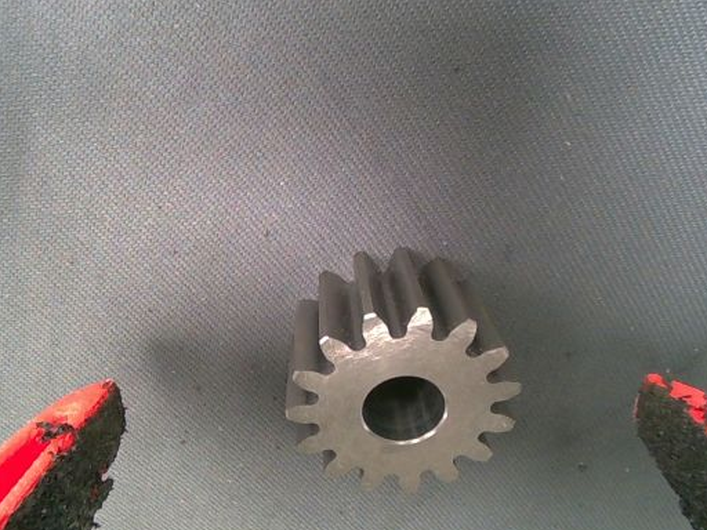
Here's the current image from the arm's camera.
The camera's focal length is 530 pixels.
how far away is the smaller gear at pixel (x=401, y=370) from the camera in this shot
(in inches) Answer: 3.7 inches
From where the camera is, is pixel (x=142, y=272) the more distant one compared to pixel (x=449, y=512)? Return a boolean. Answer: false
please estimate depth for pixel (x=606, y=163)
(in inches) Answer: 4.2 inches
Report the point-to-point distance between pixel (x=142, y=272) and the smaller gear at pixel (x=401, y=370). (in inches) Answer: 2.3 inches
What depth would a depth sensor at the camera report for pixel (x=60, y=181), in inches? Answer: 4.0 inches
